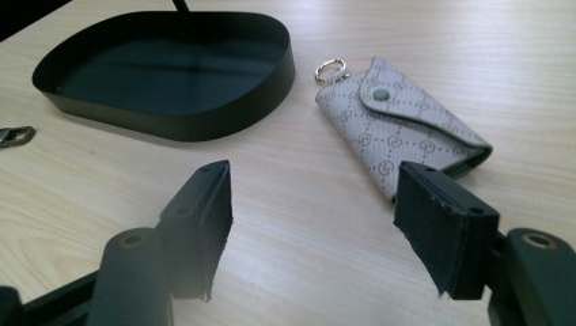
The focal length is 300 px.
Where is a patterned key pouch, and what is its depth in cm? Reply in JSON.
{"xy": [401, 136], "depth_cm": 17.8}
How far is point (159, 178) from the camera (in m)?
0.222
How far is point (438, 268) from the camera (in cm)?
7.7
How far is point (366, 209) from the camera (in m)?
0.176
